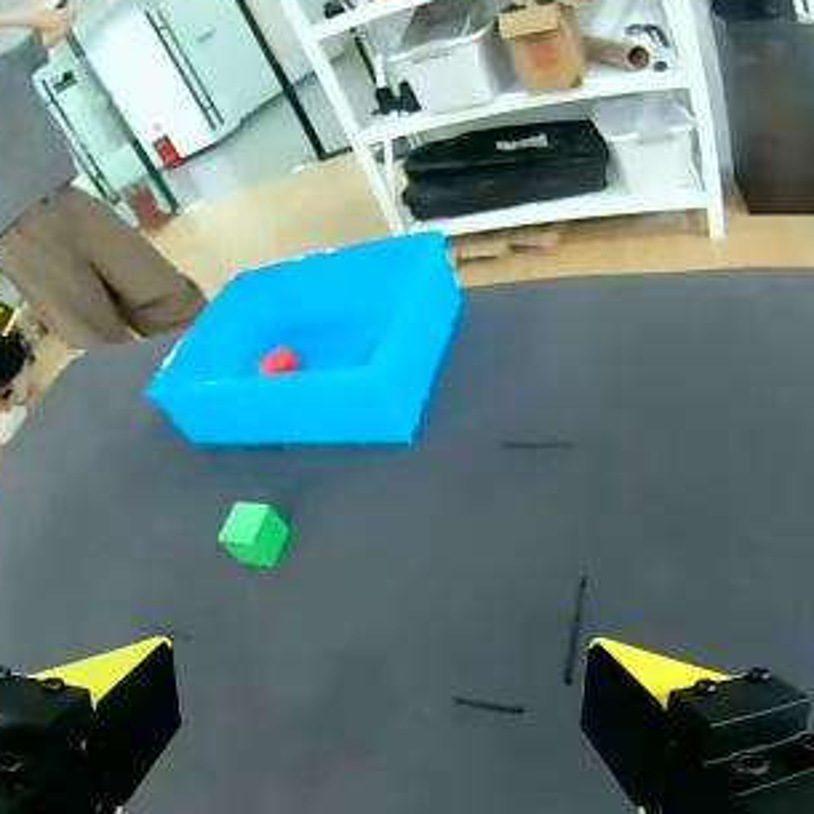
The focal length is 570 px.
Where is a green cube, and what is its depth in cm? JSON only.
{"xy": [249, 532], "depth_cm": 35.1}
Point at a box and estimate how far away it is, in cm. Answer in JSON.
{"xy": [356, 404], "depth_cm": 36.7}
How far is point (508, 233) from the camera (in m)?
1.840
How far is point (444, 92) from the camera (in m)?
1.409
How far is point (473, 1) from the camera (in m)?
1.280
